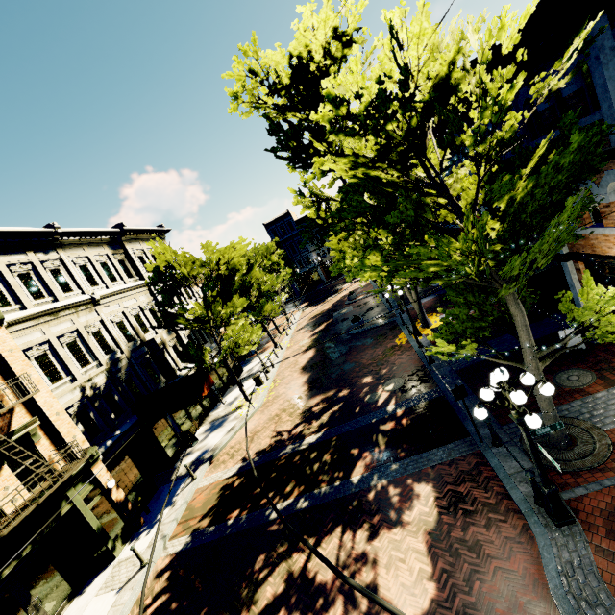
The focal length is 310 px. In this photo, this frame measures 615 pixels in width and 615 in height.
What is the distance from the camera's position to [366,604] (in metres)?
6.79

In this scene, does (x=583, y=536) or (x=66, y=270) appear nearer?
(x=583, y=536)

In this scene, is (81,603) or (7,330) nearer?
(81,603)

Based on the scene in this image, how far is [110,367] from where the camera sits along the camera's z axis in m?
16.2

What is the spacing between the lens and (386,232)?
777cm

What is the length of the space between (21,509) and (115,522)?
406 cm

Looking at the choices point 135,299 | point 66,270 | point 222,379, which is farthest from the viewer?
point 222,379

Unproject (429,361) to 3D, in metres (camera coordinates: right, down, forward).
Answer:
(5.64, 2.52, 14.27)

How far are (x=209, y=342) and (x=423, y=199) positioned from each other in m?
22.8

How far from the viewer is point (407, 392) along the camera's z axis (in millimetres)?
13305

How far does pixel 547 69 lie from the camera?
7.63 m

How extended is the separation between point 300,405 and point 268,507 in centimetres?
629

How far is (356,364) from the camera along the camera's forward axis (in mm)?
18281

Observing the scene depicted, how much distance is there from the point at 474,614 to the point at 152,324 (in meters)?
20.6

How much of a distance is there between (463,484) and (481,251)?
20.9ft

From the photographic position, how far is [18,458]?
10.9 m

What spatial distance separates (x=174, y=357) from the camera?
69.4ft

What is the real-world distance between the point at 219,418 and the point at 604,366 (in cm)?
1938

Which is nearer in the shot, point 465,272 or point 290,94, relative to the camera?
point 465,272

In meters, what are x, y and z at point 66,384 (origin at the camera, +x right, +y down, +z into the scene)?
(-10.90, 3.50, 13.93)

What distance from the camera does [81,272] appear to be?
17328mm

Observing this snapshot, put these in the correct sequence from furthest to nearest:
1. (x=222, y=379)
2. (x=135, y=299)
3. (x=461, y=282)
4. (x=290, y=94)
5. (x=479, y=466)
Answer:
1. (x=222, y=379)
2. (x=135, y=299)
3. (x=290, y=94)
4. (x=479, y=466)
5. (x=461, y=282)

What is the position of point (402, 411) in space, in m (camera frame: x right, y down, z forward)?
(3.78, 4.17, 12.29)
